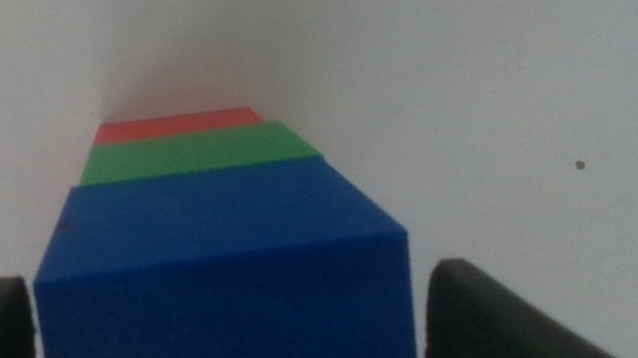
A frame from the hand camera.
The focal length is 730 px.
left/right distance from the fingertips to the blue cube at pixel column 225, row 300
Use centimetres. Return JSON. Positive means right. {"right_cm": -0.2}
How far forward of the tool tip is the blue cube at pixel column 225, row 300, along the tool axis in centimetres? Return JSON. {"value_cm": 0.8}
